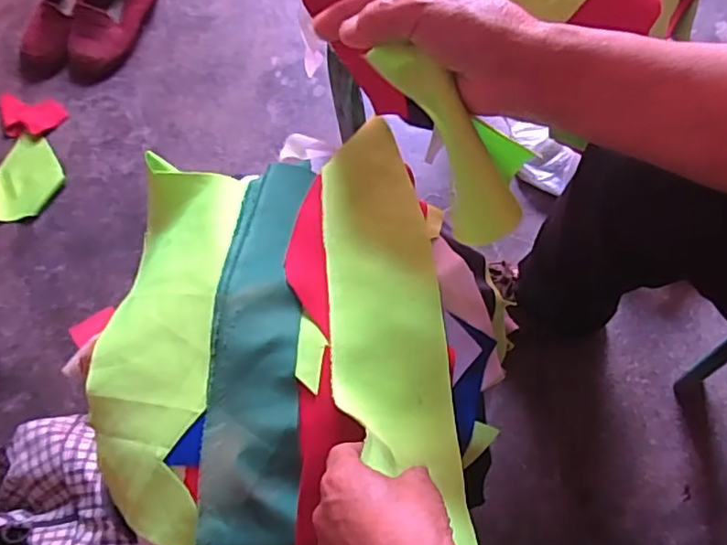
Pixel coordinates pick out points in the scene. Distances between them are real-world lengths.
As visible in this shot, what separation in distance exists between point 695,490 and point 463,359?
0.424m

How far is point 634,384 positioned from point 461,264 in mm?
387

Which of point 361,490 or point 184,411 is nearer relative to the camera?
point 361,490

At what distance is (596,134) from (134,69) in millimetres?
915

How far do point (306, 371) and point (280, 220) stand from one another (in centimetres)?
14.3

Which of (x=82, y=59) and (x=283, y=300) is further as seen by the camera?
(x=82, y=59)

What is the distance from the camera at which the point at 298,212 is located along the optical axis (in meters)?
0.532

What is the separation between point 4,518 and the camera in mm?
713

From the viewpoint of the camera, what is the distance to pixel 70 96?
106.1 cm

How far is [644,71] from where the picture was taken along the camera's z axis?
0.309 meters

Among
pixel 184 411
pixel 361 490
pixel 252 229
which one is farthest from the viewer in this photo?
pixel 252 229

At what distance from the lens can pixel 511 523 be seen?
2.166 ft

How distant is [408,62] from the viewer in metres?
0.355

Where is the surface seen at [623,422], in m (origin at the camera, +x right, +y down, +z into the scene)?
(0.333, 0.192, 0.701)

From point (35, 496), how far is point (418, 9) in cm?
69.6

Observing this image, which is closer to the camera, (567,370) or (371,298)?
(371,298)

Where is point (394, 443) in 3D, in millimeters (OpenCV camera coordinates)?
(22, 120, 404)

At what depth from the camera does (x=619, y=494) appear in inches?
26.15

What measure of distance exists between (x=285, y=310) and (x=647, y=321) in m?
0.530

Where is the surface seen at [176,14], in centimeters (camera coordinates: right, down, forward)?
(-29.9, -42.2, 110.3)

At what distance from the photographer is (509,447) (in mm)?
702

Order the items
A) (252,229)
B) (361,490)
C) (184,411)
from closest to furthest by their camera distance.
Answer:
(361,490), (184,411), (252,229)

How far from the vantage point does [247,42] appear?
1058 millimetres
